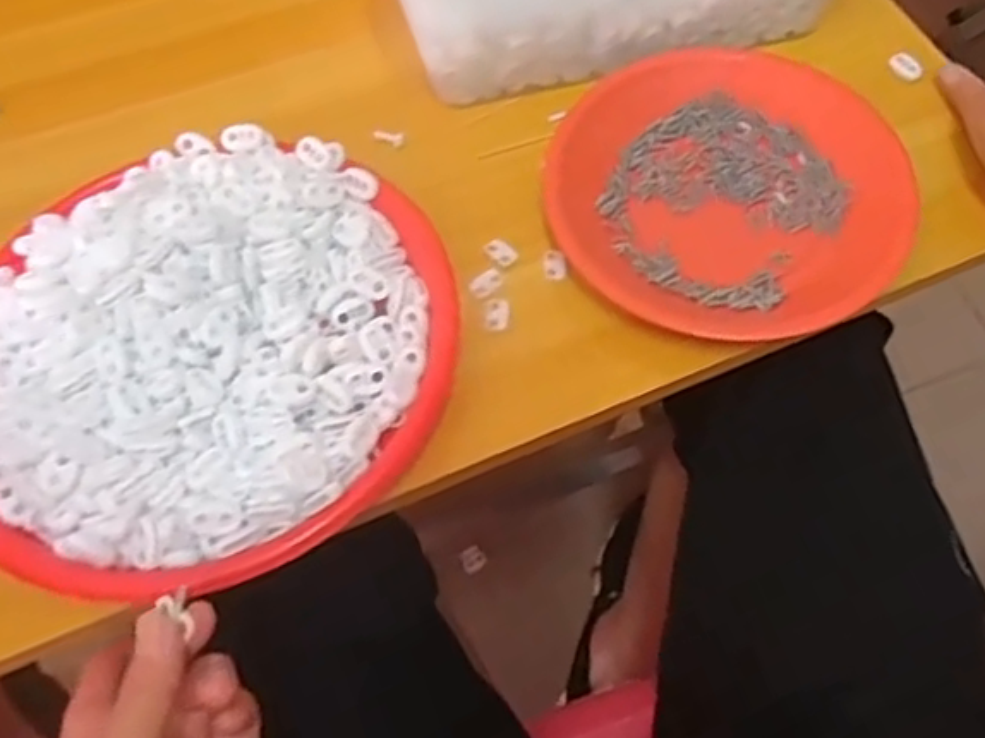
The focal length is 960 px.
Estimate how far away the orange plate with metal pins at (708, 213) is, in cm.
52.1
